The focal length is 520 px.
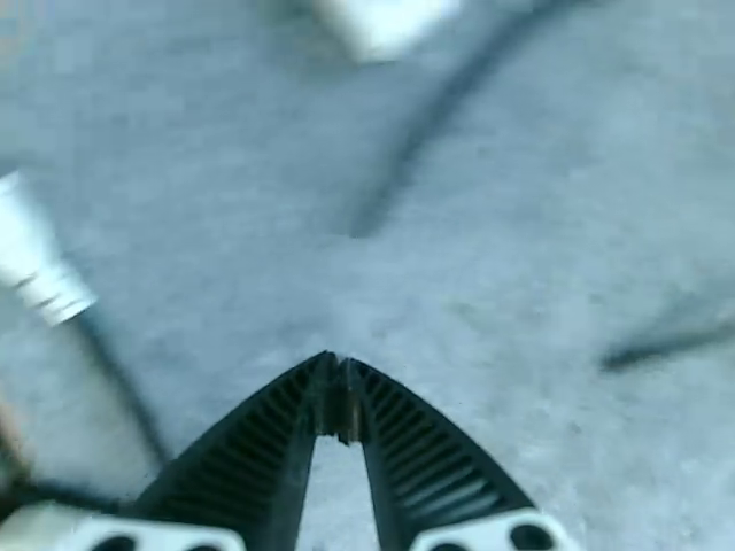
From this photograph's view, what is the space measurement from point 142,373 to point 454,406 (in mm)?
94

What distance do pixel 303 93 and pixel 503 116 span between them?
5.5cm

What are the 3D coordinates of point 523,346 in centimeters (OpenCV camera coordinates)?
(4.4, 2.2, 16.1)

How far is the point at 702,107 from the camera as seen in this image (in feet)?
0.486

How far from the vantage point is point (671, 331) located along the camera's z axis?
165 mm

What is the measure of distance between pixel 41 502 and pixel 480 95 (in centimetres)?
17.7

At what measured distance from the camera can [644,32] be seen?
0.141 meters

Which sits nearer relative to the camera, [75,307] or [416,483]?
[416,483]

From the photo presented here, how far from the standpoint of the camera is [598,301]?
0.160 meters

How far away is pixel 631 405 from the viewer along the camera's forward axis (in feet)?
0.558

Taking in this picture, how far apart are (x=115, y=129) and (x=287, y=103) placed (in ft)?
0.144

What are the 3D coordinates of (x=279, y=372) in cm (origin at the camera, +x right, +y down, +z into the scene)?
(-3.0, 2.9, 15.4)

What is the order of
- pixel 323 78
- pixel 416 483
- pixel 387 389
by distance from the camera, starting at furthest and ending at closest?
pixel 323 78, pixel 387 389, pixel 416 483

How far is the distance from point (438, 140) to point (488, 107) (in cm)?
1.6

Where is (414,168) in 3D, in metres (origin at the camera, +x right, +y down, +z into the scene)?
(0.009, -0.030, 0.144)

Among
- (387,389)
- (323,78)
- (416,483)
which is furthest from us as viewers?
(323,78)

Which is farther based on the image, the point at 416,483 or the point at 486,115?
the point at 486,115

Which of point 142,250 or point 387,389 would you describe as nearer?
point 387,389

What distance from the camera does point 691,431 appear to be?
17.5cm

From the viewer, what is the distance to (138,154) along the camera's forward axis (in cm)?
13.4

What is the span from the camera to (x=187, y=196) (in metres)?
0.138

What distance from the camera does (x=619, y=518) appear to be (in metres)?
0.182

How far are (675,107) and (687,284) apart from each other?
2.11 inches
